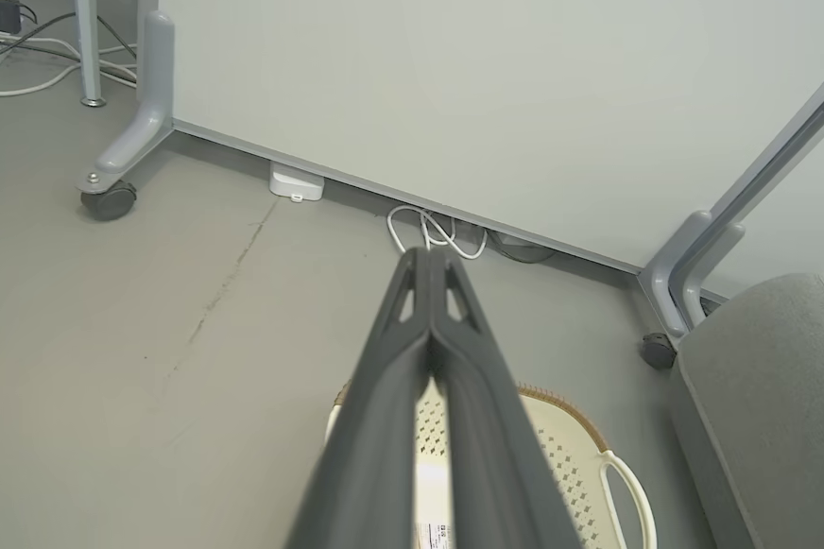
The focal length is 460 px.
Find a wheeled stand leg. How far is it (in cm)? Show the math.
Position in the image: (108, 194)
Edges: (99, 218), (173, 37)
Size in pixels = sqrt((173 - 99)^2 + (218 - 37)^2) = 196 px
Real size ≈ 29.0 cm
Depth = focal length * real size / size in pixels = 460 * 29.0 / 196 = 68.1 cm
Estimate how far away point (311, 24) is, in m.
0.667
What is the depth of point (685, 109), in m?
0.731
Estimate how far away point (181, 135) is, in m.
0.856
